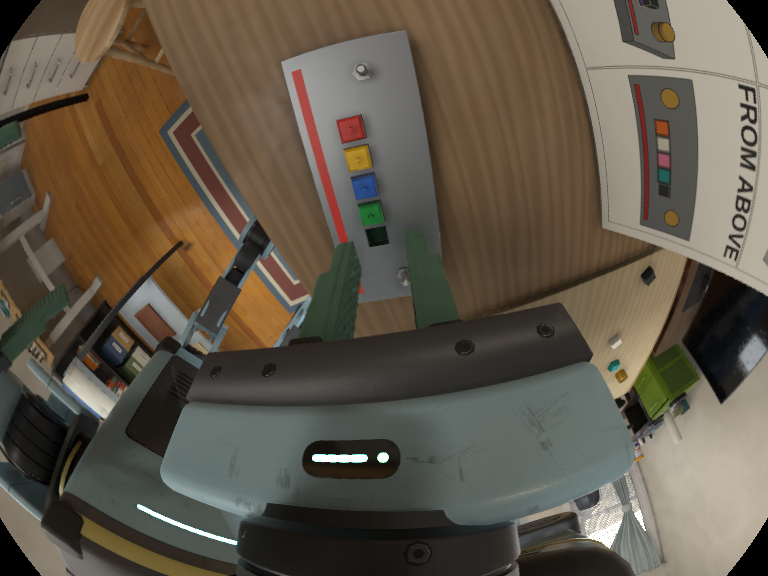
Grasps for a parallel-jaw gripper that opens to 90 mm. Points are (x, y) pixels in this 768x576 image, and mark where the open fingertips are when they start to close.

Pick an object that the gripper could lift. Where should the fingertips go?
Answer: [[346, 107], [382, 230]]

